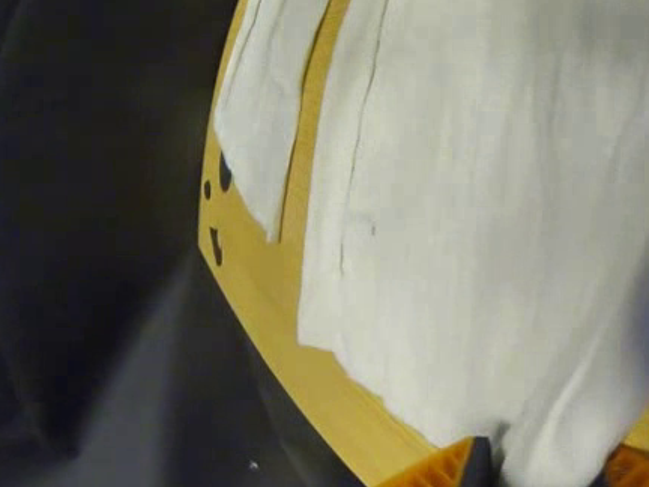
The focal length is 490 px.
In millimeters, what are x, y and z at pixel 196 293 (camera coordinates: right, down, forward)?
(-182, 75, 646)

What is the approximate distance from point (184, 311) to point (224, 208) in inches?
7.95

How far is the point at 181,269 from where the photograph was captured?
0.64m

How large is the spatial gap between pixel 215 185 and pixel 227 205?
62 mm

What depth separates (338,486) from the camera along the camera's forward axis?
596 mm

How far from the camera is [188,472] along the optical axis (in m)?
0.56

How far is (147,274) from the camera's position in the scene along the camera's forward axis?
611mm

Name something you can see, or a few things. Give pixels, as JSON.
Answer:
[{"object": "black cloth wall", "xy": [36, 206]}]

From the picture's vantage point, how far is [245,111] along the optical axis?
1.394 feet

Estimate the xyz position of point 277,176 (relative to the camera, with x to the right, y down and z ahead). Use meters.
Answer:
(-0.037, -0.053, 0.352)

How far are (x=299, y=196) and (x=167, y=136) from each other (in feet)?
1.04

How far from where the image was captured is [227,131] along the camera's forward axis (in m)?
0.49

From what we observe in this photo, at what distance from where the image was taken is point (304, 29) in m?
0.31

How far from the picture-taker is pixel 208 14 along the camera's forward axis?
52.1cm
